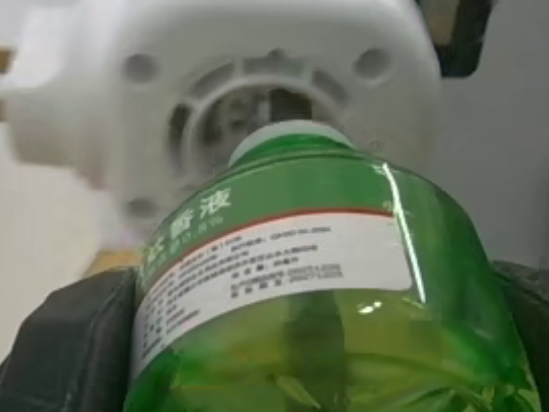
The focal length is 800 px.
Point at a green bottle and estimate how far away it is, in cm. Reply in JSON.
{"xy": [335, 400], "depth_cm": 7.5}
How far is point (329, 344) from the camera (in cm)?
7.1
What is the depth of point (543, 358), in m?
0.078
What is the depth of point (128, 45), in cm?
11.8
